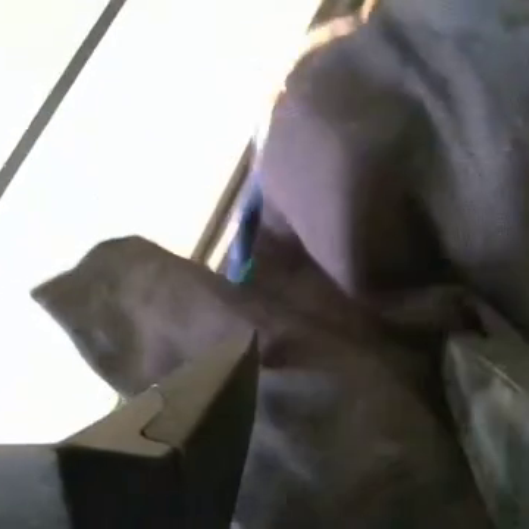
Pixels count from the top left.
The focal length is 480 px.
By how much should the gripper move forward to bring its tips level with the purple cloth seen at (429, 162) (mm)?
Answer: about 11 mm
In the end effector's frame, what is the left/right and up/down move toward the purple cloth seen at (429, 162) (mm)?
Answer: right by 16 mm / up by 41 mm
